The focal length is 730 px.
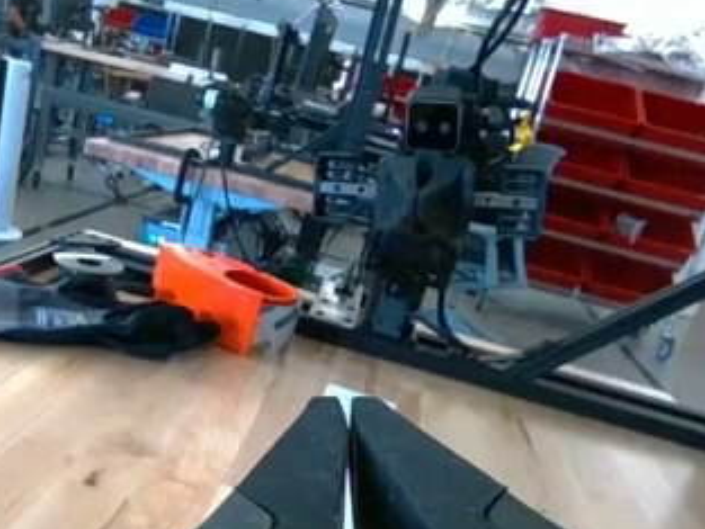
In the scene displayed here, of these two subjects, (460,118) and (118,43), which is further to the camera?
(118,43)

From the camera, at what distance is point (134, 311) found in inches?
24.37

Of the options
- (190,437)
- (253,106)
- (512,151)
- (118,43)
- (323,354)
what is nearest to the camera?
(190,437)

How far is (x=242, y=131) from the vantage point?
2.280 m

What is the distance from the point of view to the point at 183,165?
212.8 cm

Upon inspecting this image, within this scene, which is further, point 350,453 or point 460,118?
point 460,118

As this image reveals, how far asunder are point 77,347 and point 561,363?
46.9 cm

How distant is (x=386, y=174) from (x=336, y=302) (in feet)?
0.863

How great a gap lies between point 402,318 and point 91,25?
4206mm

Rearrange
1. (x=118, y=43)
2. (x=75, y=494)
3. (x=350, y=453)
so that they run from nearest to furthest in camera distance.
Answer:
(x=350, y=453), (x=75, y=494), (x=118, y=43)

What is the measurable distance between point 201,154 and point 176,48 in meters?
2.325

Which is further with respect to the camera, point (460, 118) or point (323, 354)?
point (323, 354)

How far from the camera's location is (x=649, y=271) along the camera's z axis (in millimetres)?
4065

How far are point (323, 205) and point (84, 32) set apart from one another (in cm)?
425.4

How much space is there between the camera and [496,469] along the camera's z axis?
573 millimetres

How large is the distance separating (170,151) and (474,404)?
1695 millimetres

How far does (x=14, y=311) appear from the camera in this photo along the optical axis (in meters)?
0.592

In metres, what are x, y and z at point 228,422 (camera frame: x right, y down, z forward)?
(-0.093, 0.118, 0.534)

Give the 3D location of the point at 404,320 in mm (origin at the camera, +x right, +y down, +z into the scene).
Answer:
(52, 59, 767)

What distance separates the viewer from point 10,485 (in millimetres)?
389

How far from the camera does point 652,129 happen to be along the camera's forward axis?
3.657m

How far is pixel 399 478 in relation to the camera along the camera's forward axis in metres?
0.079

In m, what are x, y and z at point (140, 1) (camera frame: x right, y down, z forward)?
(-1.283, -1.587, 4.367)
